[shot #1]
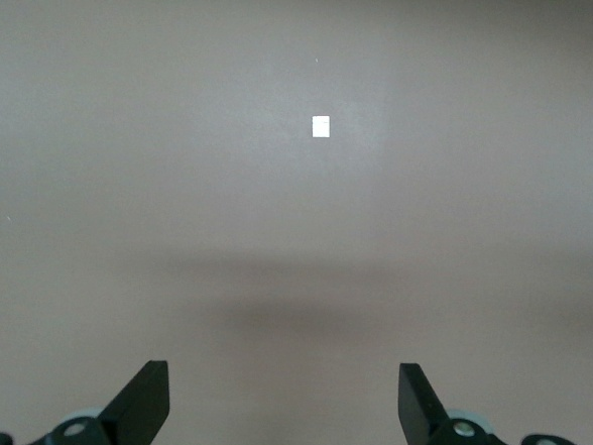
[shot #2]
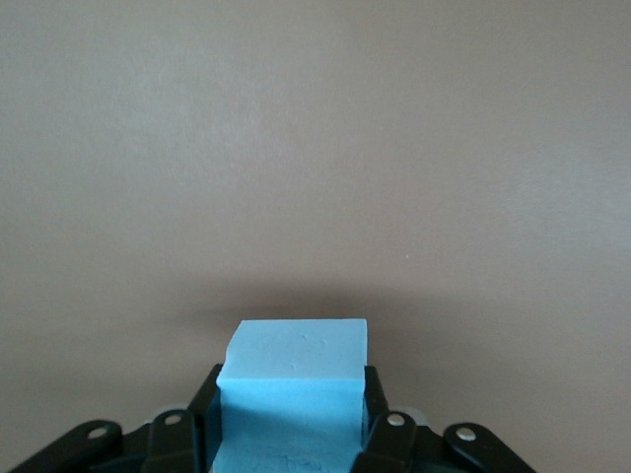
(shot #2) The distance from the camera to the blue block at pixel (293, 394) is 13.6 cm.
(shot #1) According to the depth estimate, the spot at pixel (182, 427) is 62.6 cm from the camera.
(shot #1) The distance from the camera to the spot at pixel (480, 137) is 56.2 cm.
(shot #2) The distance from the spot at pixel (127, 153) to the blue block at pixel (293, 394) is 15.8 cm.
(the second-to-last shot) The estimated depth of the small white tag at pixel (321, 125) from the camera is 56.2 cm.
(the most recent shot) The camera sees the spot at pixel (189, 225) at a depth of 21.5 cm.
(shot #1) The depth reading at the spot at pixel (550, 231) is 58.0 cm.
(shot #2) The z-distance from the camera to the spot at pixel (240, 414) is 13.8 cm.
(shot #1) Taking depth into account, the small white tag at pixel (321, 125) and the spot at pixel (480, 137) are 23.5 cm apart.
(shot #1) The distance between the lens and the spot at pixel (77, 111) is 56.3 cm.
